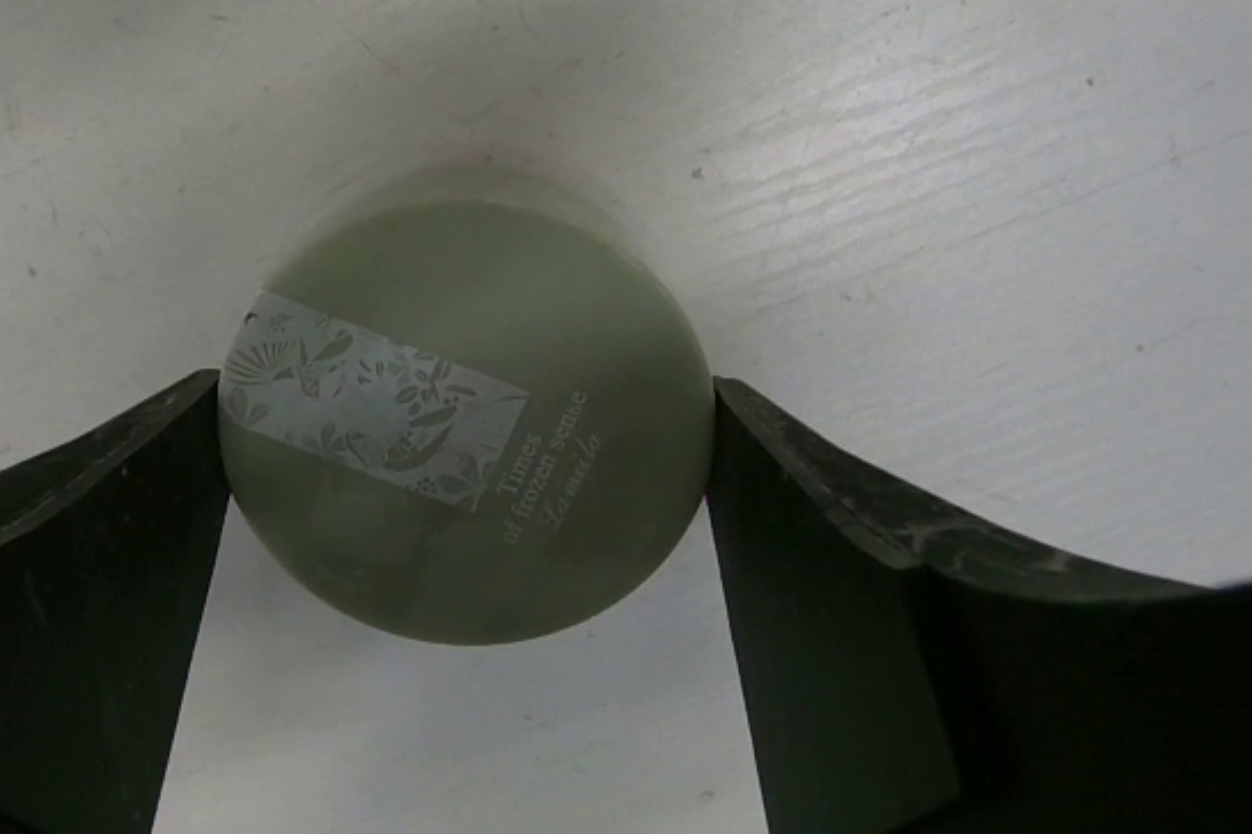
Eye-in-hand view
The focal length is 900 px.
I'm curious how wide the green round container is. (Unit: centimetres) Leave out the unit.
7.3
